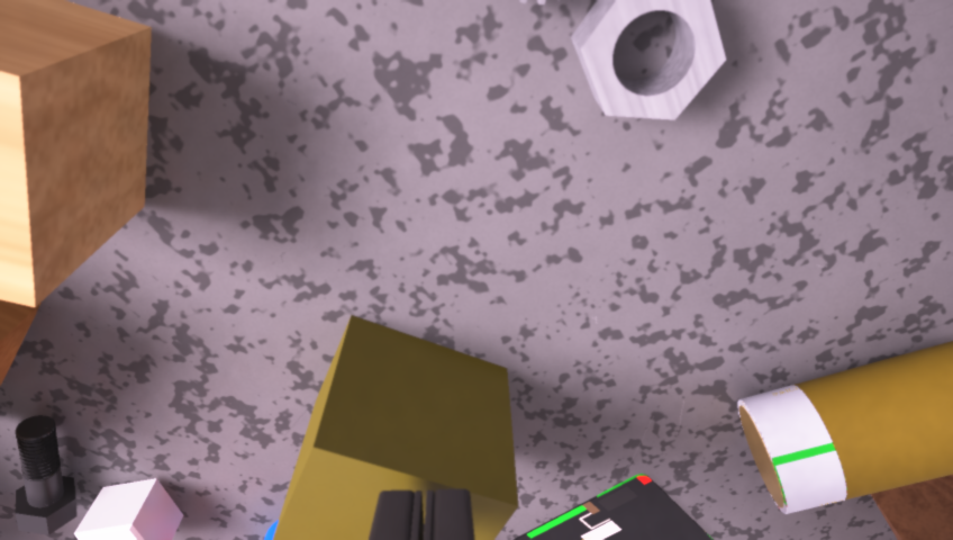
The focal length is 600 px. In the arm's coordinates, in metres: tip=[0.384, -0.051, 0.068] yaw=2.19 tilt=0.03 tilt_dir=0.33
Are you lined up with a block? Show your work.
Block: pixel (401, 435)
Going straight down, the gripper lands at: (427, 484)
Error right in the picture ≈ -0.007 m
Error up in the picture ≈ 0.005 m
Picture right, in the arm's axes = (cos(yaw), sin(yaw)) = (cos(2.19), sin(2.19)) = (-0.580, 0.814)
Picture up, in the arm's axes = (-sin(yaw), cos(yaw)) = (-0.814, -0.580)
Move = error right × picture right + error up × picture up = -0.007 × (-0.580, 0.814) + 0.005 × (-0.814, -0.580) = (0.000, -0.009) m
New position = tip + move = (0.384, -0.051) + (0.000, -0.009) = (0.384, -0.060) m
Length of the move = √(0.000² + (-0.009)²) = 0.009 m
Lined up (within 0.02 m)? 0.009 < 0.02, so yes
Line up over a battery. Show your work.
Battery: pixel (854, 430)
Going straight down, the gripper lands at: (427, 484)
Error right in the picture ≈ 0.110 m
Error up in the picture ≈ -0.008 m (as if seen from straight overhead; perspective puts the point's pixel above the landing spot)
Picture right, in the arm's axes = (cos(yaw), sin(yaw)) = (cos(2.19), sin(2.19)) = (-0.580, 0.814)
Picture up, in the arm's axes = (-sin(yaw), cos(yaw)) = (-0.814, -0.580)
Move = error right × picture right + error up × picture up = 0.110 × (-0.580, 0.814) + (-0.008) × (-0.814, -0.580) = (-0.057, 0.094) m
New position = tip + move = (0.384, -0.051) + (-0.057, 0.094) = (0.327, 0.043) m
Length of the move = √((-0.057)² + 0.094²) = 0.110 m
Lined up before moving (within 0.02 m)? 0.110 ≥ 0.02, so no
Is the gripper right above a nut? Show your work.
Nut: pixel (665, 82)
Going straight down, the gripper lands at: (427, 484)
Error right in the picture ≈ 0.052 m
Error up in the picture ≈ 0.077 m
Picture right, in the arm's axes = (cos(yaw), sin(yaw)) = (cos(2.19), sin(2.19)) = (-0.580, 0.814)
Picture up, in the arm's axes = (-sin(yaw), cos(yaw)) = (-0.814, -0.580)
Move = error right × picture right + error up × picture up = 0.052 × (-0.580, 0.814) + 0.077 × (-0.814, -0.580) = (-0.093, -0.002) m
New position = tip + move = (0.384, -0.051) + (-0.093, -0.002) = (0.291, -0.053) m
Length of the move = √((-0.093)² + (-0.002)²) = 0.093 m
Lined up (within 0.02 m)? 0.093 ≥ 0.02, so no
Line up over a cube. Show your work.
Cube: pixel (132, 513)
Going straight down, the gripper lands at: (427, 484)
Error right in the picture ≈ -0.099 m
Error up in the picture ≈ -0.054 m
Picture right, in the arm's axes = (cos(yaw), sin(yaw)) = (cos(2.19), sin(2.19)) = (-0.580, 0.814)
Picture up, in the arm's axes = (-sin(yaw), cos(yaw)) = (-0.814, -0.580)
Move = error right × picture right + error up × picture up = -0.099 × (-0.580, 0.814) + (-0.054) × (-0.814, -0.580) = (0.101, -0.049) m
New position = tip + move = (0.384, -0.051) + (0.101, -0.049) = (0.485, -0.100) m
Length of the move = √(0.101² + (-0.049)²) = 0.112 m
Lined up before moving (within 0.02 m)? 0.112 ≥ 0.02, so no
